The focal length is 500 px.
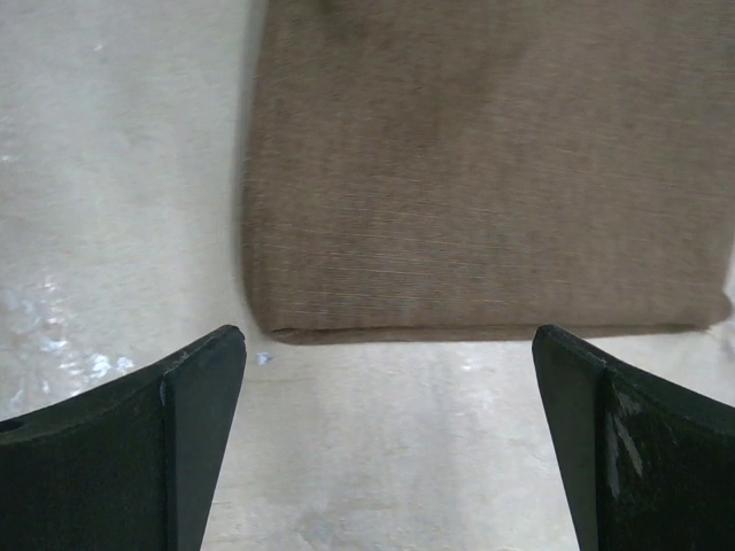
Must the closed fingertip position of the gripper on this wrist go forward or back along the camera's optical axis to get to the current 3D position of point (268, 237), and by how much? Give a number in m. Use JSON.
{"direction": "forward", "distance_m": 0.048}

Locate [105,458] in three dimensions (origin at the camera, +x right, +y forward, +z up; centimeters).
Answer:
(-4.1, 8.0, -2.9)

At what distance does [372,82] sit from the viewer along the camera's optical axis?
20.5 cm

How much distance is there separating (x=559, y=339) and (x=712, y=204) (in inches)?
6.73

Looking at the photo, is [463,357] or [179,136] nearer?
[179,136]

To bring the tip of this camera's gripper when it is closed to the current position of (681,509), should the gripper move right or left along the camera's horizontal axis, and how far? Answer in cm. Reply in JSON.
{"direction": "right", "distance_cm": 4.1}

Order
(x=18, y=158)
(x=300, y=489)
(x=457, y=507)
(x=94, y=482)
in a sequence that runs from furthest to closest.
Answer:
1. (x=457, y=507)
2. (x=300, y=489)
3. (x=18, y=158)
4. (x=94, y=482)

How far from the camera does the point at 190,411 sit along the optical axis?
0.365 ft

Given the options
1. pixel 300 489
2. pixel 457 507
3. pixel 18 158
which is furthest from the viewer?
pixel 457 507

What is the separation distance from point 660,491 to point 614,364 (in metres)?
0.032

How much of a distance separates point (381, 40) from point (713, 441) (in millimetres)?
189

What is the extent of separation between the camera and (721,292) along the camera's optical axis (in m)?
0.239

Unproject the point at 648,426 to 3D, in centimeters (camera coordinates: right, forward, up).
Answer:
(4.8, 8.2, -2.6)

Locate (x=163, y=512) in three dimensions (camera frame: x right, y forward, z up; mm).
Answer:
(-40, 99, -47)

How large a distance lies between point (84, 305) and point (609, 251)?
221 millimetres

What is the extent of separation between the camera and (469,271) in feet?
0.695

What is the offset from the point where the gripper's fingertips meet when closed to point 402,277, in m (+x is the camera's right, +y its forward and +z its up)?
(0.008, 0.057, 0.017)

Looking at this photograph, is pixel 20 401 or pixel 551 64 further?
pixel 551 64

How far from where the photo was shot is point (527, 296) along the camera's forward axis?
21.8cm

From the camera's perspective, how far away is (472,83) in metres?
0.212

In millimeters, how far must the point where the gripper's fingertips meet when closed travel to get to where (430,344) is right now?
79

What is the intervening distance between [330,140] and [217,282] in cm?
7.2

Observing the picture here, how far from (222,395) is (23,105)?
0.128m

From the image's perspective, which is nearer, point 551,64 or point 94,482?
point 94,482

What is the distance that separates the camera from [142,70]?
185 millimetres

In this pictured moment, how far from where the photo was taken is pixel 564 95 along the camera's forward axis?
0.221 meters

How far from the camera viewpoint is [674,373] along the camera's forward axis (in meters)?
0.264
